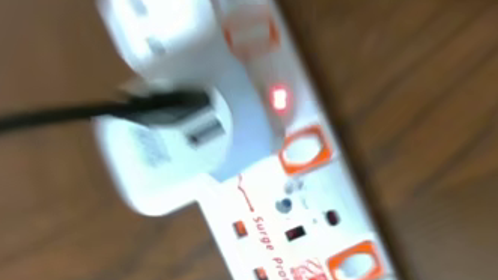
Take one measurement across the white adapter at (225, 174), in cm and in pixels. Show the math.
Real size ≈ 8.7 cm
Edges: (144, 212), (330, 127)
Apparent size = √((330 - 144)² + (212 - 127)²) = 205 px
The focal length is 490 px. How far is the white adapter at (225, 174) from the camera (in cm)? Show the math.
Depth = focal length · real size / apparent size = 490 · 8.7 / 205 = 20.8 cm
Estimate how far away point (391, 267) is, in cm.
23.7
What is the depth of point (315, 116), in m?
0.218
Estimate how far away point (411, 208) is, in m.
0.234
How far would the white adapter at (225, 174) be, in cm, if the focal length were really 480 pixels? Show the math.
Depth = focal length · real size / apparent size = 480 · 8.7 / 205 = 20.4 cm
